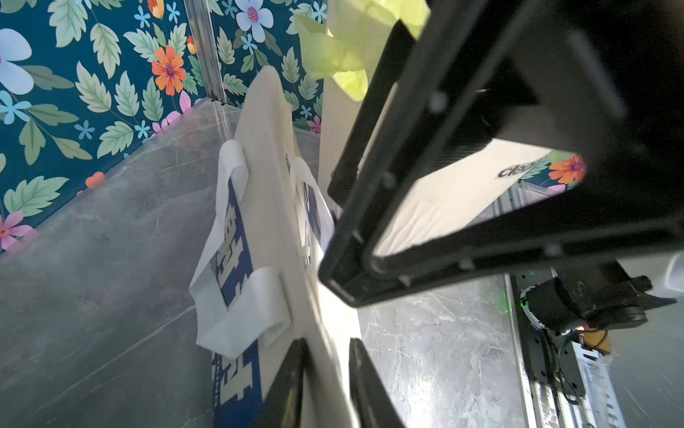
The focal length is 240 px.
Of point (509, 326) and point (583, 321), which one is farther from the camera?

It would be point (509, 326).

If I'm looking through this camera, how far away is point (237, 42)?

546 millimeters or so.

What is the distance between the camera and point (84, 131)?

Maybe 383 millimeters.

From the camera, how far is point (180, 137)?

519 millimeters from the camera.

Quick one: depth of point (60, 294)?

Its depth is about 313 millimeters.

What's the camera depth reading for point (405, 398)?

The depth is 299 millimeters.

